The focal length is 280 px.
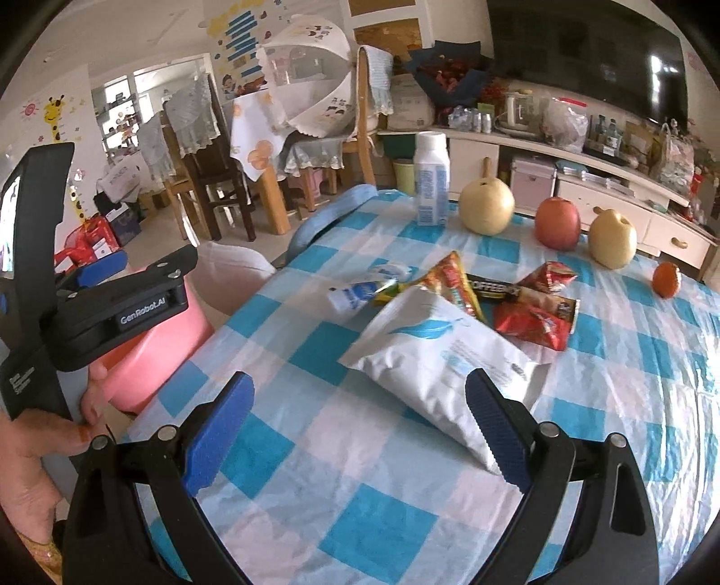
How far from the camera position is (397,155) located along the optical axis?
4.515 ft

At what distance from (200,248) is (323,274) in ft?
0.839

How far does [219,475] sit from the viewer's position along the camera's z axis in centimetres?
15.5

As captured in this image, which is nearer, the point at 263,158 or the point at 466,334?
the point at 466,334

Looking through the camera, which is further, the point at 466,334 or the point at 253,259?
the point at 253,259

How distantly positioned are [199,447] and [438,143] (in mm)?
376

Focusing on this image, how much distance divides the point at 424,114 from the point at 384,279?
4.462 feet

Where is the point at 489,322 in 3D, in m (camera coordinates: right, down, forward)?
(0.119, 0.023, 0.239)

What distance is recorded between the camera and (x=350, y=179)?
5.883 feet

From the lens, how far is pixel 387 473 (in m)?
0.154

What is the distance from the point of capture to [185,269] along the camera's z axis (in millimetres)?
154

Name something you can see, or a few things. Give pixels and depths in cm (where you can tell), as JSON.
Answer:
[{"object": "white pouch", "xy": [439, 360], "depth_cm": 18.1}, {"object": "dark bar wrapper", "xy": [493, 288], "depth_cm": 24.3}, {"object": "apple", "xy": [557, 223], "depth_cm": 28.5}, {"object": "small orange fruit", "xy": [667, 279]}, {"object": "white carton bottle", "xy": [432, 185], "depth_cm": 34.1}, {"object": "small squashed white bottle", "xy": [360, 288], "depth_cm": 24.3}]

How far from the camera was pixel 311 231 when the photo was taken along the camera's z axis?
40.6 cm

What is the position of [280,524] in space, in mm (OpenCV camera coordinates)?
(-54, 148, 129)

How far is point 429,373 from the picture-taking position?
0.175 meters

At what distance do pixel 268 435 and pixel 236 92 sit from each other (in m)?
2.690

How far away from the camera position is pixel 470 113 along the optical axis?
38.25 inches

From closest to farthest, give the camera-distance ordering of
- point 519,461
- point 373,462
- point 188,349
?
point 519,461 < point 373,462 < point 188,349
